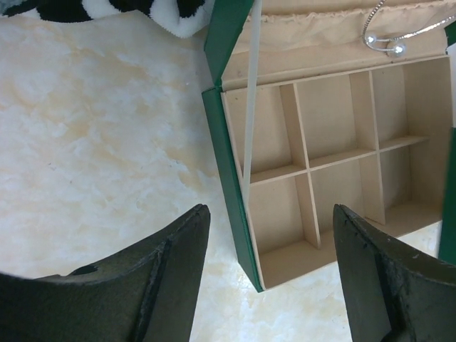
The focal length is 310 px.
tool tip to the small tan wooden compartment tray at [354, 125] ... 21.0cm.
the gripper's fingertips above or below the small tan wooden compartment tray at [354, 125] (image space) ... Below.
